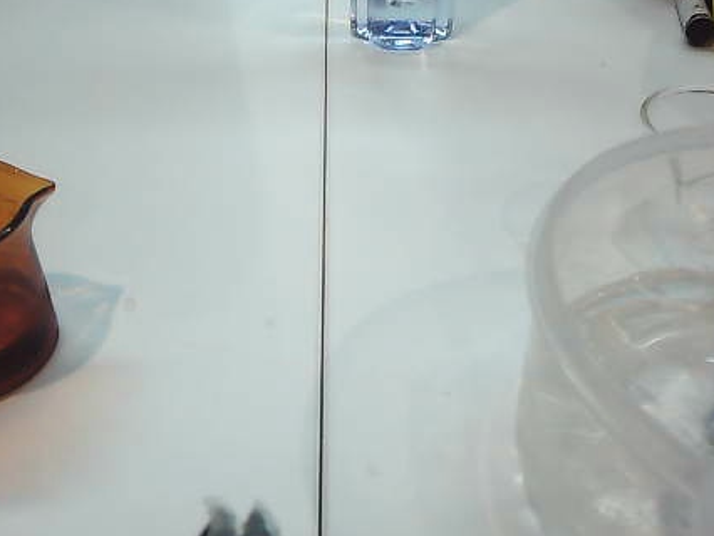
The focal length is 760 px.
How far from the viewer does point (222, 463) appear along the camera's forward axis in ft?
0.764

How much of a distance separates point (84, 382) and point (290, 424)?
7.2cm

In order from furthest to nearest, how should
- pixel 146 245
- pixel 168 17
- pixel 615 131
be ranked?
1. pixel 168 17
2. pixel 615 131
3. pixel 146 245

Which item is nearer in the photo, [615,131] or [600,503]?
[600,503]

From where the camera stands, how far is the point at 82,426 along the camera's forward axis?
0.791 feet

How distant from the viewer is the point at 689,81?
41.8 cm

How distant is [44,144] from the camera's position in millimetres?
362

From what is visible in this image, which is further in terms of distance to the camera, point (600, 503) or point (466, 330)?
point (466, 330)

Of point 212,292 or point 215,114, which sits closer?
point 212,292

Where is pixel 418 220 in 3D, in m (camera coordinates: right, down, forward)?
(0.026, -0.020, 0.324)

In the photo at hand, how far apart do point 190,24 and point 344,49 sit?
0.338ft

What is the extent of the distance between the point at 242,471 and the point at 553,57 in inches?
12.24

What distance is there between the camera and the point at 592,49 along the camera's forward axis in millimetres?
447

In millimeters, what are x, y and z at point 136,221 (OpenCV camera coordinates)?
(-94, -20, 319)

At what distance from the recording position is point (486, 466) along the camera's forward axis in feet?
0.771

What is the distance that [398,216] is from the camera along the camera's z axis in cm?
32.5

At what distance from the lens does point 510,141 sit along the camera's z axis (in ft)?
1.215

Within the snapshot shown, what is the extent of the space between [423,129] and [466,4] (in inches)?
6.29

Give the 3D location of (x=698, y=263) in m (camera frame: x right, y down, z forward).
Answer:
(0.111, -0.002, 0.257)

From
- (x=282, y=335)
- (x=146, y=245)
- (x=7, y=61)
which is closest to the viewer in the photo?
(x=282, y=335)

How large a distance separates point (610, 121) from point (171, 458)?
272 mm

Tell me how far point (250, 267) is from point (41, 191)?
0.090m

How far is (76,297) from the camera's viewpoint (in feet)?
0.932
